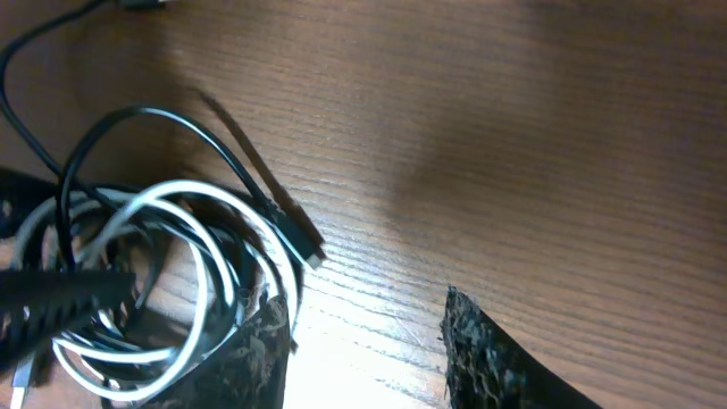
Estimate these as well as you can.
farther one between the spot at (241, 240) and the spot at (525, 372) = spot at (241, 240)
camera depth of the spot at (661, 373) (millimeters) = 149
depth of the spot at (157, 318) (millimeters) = 173
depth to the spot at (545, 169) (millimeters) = 150
